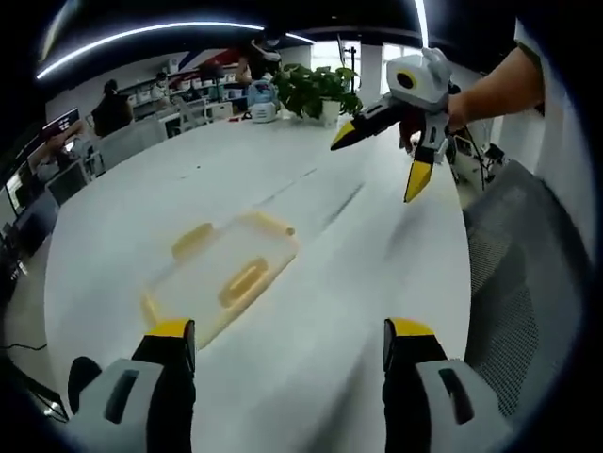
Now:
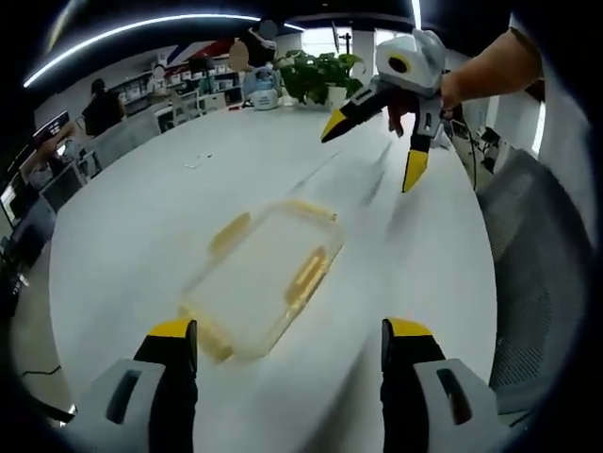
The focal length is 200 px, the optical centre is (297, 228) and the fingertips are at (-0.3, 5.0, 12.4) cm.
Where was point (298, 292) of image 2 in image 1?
[232, 296]
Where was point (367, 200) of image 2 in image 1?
[335, 216]
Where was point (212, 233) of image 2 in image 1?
[176, 239]
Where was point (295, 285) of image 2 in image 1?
[228, 290]
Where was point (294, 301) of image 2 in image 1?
[229, 304]
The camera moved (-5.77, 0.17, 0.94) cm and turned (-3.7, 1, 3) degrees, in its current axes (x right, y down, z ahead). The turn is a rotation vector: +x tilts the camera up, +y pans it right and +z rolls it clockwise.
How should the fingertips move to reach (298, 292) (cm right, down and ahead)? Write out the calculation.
Match in image 1: (232, 296)
Lens distortion: too large to triangulate
Depth by eye ~ 15.4 cm
Right of the camera ~ 0.0 cm
Down from the camera ~ 5.1 cm
From the fingertips = (right, down, depth) - fingertips = (0.0, 5.1, 15.4) - (-0.3, 5.0, 12.4) = (0.3, 0.1, 3.0) cm
Between the fingers? no
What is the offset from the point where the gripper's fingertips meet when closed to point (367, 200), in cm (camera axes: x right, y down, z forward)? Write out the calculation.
Match in image 1: (335, 216)
Lens distortion: too large to triangulate
Depth by eye ~ 27.7 cm
Right of the camera ~ 10.2 cm
Down from the camera ~ -4.0 cm
From the fingertips = (right, down, depth) - fingertips = (10.2, -4.0, 27.7) - (-0.3, 5.0, 12.4) = (10.5, -9.0, 15.3) cm
Between the fingers? no
